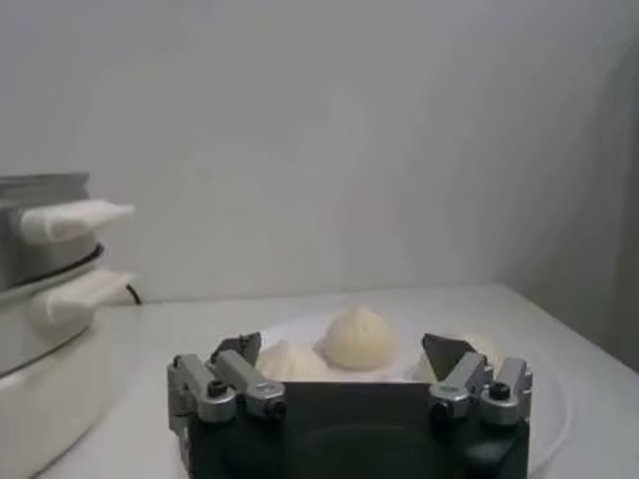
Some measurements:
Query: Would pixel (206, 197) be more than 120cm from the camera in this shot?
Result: No.
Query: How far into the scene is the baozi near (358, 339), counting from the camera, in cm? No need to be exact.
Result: About 44cm.
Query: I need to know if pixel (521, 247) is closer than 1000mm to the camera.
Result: Yes.
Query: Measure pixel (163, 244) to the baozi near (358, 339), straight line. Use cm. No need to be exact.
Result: About 38cm.
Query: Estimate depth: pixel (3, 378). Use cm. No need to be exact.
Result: About 30cm.
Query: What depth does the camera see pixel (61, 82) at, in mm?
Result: About 618mm.
